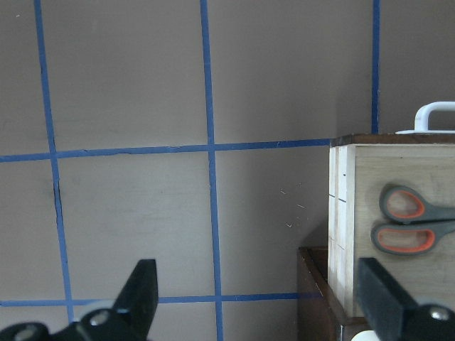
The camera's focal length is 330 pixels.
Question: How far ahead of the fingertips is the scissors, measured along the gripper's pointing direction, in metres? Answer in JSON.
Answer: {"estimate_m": 0.192}

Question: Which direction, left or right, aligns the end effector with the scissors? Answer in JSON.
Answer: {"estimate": "right"}

